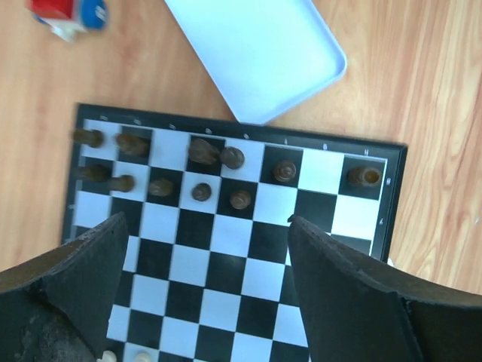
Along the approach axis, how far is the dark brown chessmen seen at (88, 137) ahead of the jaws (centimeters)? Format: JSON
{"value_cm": 12.4}
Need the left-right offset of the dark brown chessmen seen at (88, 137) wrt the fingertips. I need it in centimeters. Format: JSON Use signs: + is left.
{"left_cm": 10.3}
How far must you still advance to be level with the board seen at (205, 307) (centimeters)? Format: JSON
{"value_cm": 1.3}
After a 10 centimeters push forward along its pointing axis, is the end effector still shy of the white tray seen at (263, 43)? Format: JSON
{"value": true}
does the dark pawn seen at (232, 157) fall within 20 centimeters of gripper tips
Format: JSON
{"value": true}
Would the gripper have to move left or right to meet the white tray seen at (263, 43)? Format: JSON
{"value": "right"}
